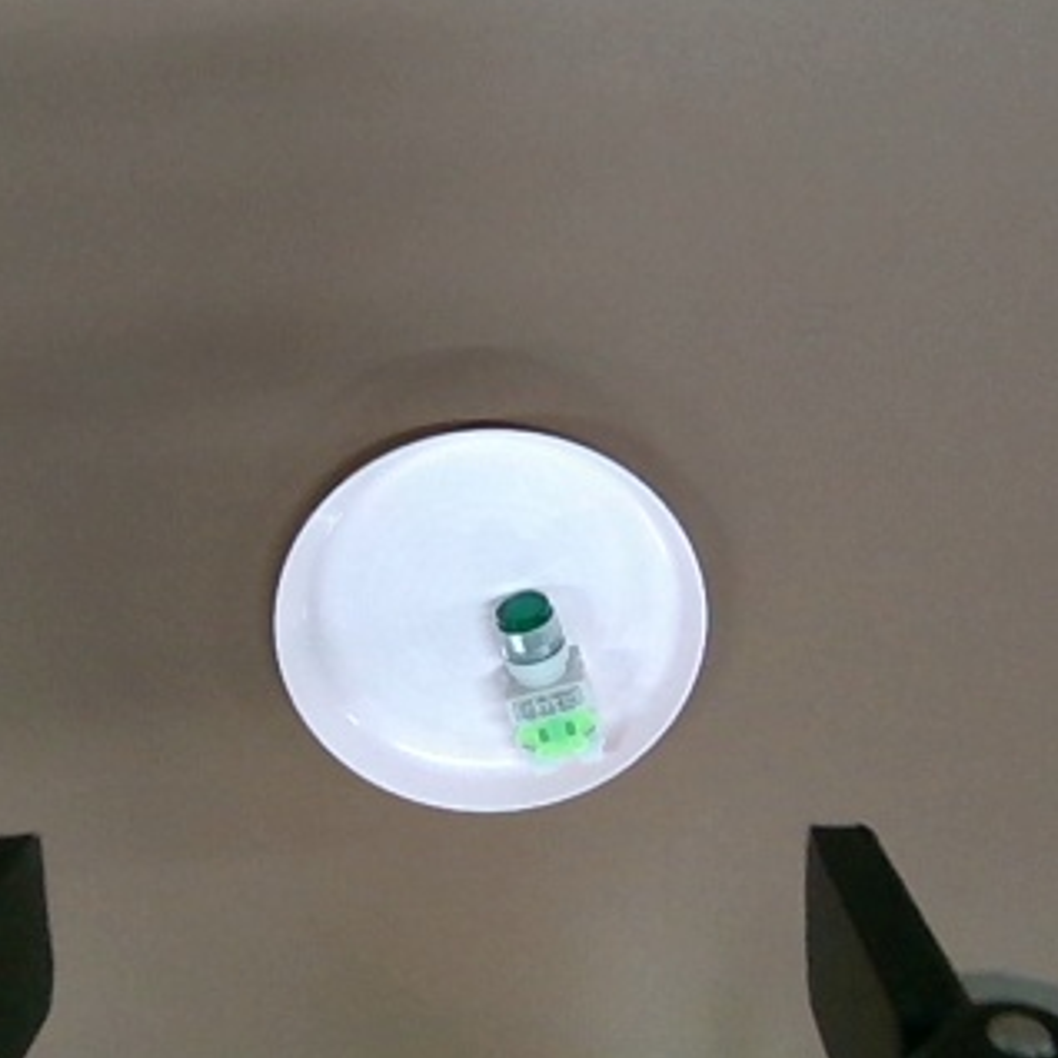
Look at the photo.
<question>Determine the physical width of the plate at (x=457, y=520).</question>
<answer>approximately 18.6 cm</answer>
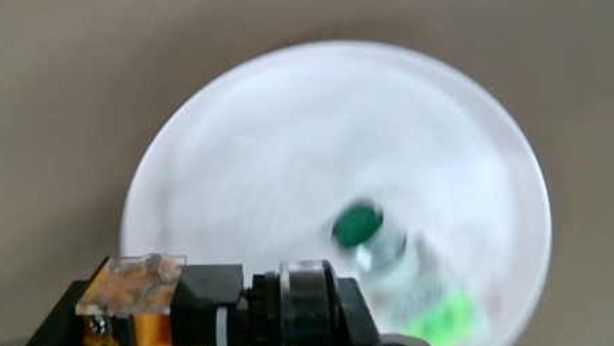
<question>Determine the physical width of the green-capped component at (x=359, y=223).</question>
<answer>approximately 1.6 cm</answer>
